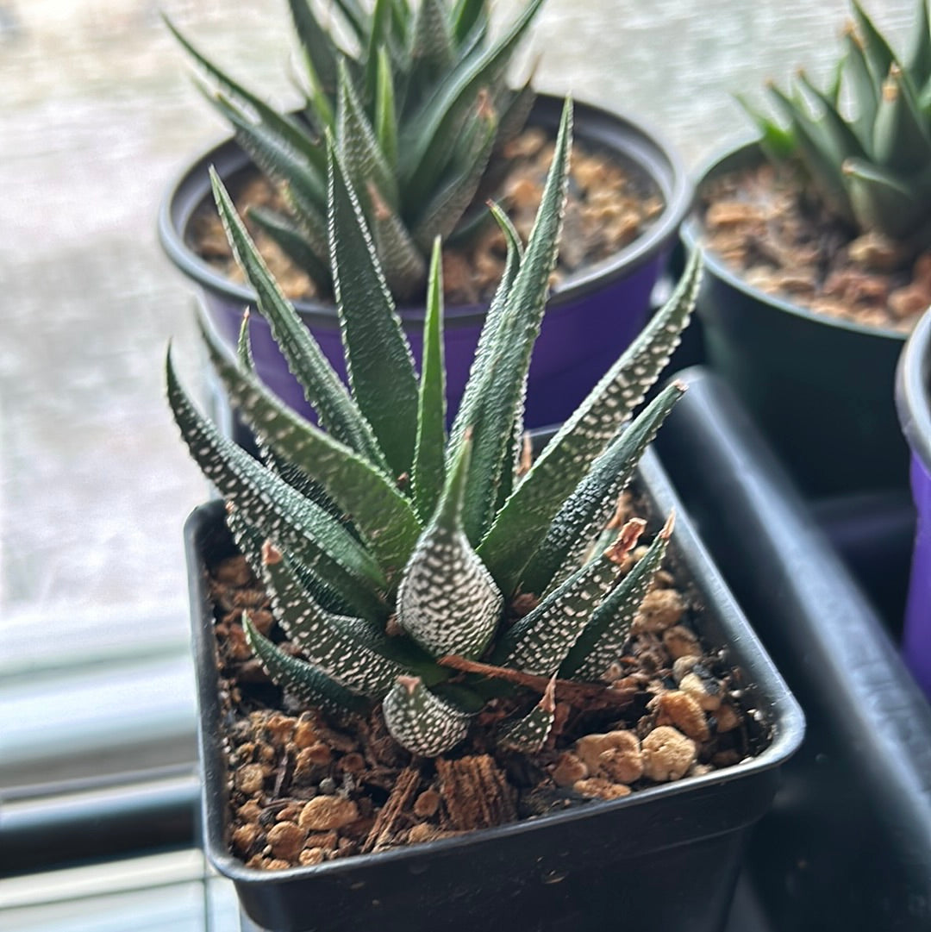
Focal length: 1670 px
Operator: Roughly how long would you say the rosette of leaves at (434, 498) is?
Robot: About 8.2 centimeters.
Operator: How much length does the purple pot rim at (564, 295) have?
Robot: About 10.1 centimeters.
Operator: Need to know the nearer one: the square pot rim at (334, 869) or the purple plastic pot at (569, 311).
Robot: The square pot rim.
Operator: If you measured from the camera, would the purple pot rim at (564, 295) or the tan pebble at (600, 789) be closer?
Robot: The tan pebble.
